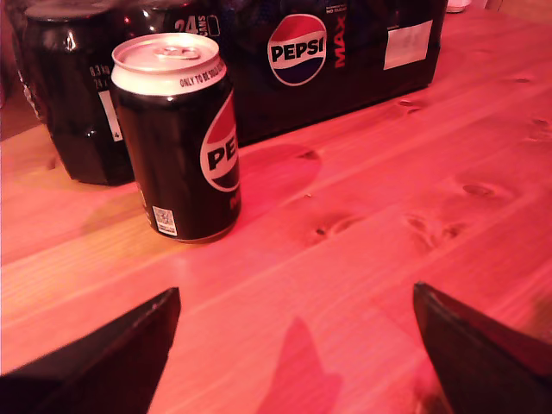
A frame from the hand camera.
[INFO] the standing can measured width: 61 mm.
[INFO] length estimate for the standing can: 124 mm.
